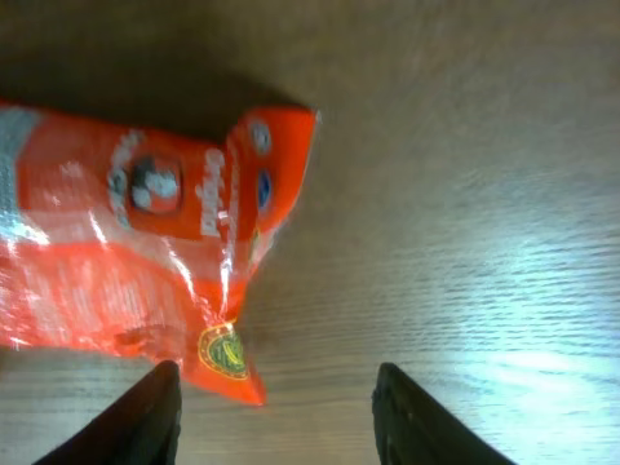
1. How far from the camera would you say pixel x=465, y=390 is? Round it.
Roughly 18 cm.
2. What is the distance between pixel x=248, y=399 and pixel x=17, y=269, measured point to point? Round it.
Roughly 10 cm.
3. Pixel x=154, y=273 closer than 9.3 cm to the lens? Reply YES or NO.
NO.
